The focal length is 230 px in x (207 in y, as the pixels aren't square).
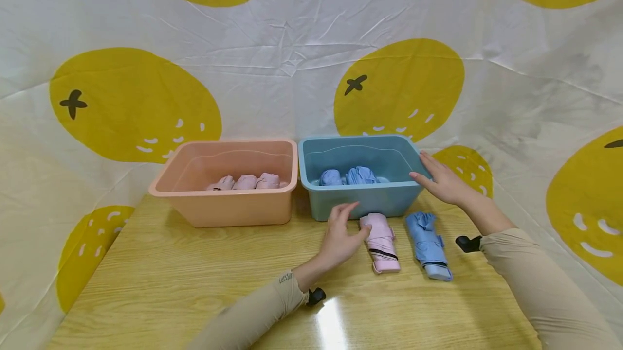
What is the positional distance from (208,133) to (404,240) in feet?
2.005

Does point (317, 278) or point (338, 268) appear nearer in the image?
point (317, 278)

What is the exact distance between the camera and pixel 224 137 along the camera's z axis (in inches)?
24.82

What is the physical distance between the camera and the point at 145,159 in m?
0.639

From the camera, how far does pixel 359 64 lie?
0.504 m

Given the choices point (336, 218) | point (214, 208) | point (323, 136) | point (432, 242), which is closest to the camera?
point (336, 218)

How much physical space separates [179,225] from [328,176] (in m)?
0.447

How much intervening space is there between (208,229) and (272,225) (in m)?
0.171

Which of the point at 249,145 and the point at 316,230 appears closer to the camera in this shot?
the point at 316,230

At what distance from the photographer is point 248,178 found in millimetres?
684

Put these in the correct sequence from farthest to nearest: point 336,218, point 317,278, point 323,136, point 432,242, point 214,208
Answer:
point 323,136 → point 214,208 → point 432,242 → point 336,218 → point 317,278

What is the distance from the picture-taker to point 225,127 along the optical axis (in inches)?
24.06

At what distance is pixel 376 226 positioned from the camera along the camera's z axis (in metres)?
0.574

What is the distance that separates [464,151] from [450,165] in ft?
0.289

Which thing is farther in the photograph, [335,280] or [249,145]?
[249,145]

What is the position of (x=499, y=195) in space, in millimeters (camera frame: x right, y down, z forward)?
(504, 63, 608)

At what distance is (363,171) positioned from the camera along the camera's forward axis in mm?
684

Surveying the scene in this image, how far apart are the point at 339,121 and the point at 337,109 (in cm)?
4.3

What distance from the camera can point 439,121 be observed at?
0.648 m

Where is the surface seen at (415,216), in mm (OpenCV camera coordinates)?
(262, 120, 575)

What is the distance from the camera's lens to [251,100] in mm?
550

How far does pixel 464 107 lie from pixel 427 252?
0.448 metres

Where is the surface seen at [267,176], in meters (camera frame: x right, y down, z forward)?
(-0.133, 0.010, 0.668)
